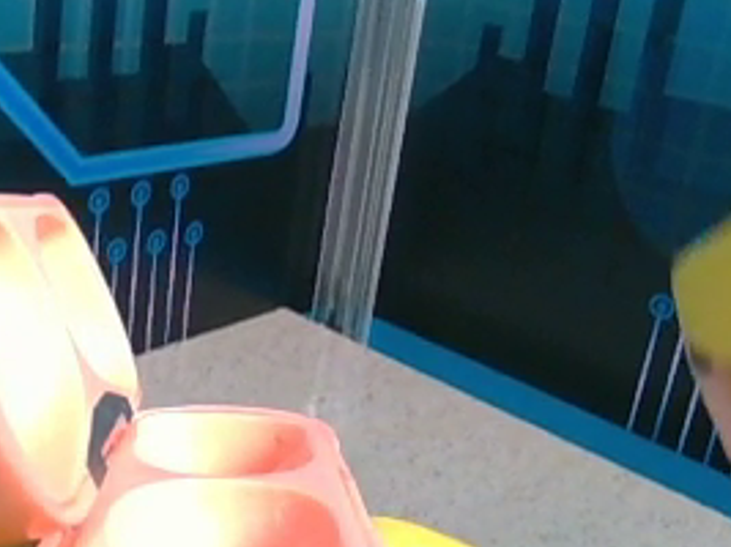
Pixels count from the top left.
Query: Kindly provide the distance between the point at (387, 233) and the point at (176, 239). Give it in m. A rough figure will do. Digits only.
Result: 0.21
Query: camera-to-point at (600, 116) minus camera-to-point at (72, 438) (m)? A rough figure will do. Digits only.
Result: 0.70
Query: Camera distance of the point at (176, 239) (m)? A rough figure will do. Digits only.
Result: 0.76
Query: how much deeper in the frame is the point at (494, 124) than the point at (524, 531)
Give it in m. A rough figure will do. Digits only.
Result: 0.18
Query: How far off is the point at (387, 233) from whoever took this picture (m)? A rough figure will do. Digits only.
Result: 0.91
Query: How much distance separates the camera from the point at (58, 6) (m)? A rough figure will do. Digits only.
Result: 0.62
